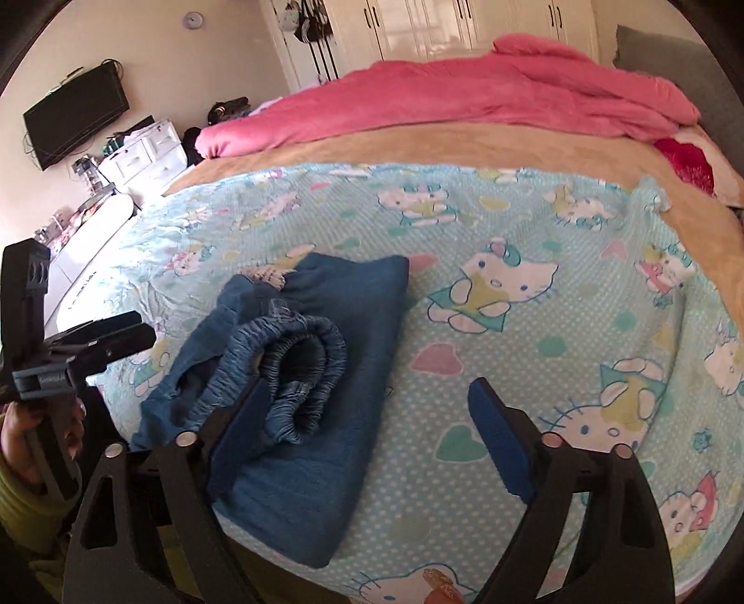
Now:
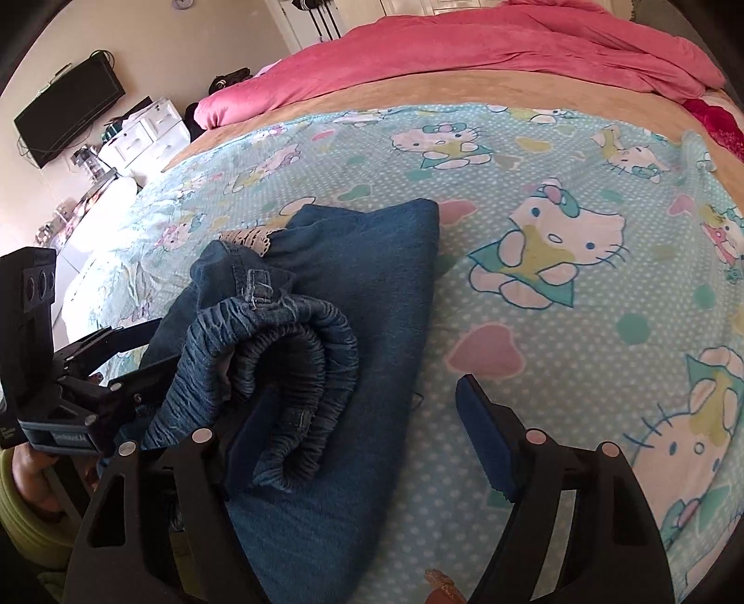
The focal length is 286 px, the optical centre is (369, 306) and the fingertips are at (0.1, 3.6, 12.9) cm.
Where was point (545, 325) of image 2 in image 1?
[479, 344]
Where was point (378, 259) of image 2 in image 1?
[363, 297]
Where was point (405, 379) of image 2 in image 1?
[380, 375]
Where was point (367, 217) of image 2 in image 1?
[356, 266]
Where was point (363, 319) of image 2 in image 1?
[354, 336]
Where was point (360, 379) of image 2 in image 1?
[346, 372]
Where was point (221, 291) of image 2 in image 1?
[250, 313]
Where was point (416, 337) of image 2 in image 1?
[389, 349]
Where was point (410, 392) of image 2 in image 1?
[384, 385]
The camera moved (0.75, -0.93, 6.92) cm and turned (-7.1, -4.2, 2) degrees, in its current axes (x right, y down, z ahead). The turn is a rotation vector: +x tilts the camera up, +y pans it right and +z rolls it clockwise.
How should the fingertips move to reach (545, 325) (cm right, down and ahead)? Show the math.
Match in image 1: (479, 344)
Lens distortion: too large to triangulate
Depth by eye ≈ 12.3 cm
Right of the camera ≈ 8.8 cm
Down from the camera ≈ 1.0 cm
Offset = (right, down, depth) − fingertips = (8.8, 1.0, 12.3) − (0.1, 3.6, 12.9) = (8.7, -2.6, -0.6) cm
Would the fingertips close on that exact spot? no
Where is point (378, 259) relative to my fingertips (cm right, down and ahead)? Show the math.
Match in image 1: (363, 297)
Lens distortion: small
With the camera's turn undone = (363, 297) rotated by (7.1, 4.2, -2) degrees = (383, 261)
Disparity in x = 383 − 378 = 5 px, too small to triangulate
Depth by eye ≈ 14.6 cm
Right of the camera = (x − centre x) × depth ÷ focal length = (378 − 369) × 14.6 ÷ 286 = 0.5 cm
Down from the camera = (y − centre y) × depth ÷ focal length = (259 − 306) × 14.6 ÷ 286 = -2.4 cm
Offset = (right, down, depth) − fingertips = (0.5, -2.4, 14.6) − (0.1, 3.6, 12.9) = (0.4, -6.0, 1.7) cm
Would the fingertips close on that exact spot? no
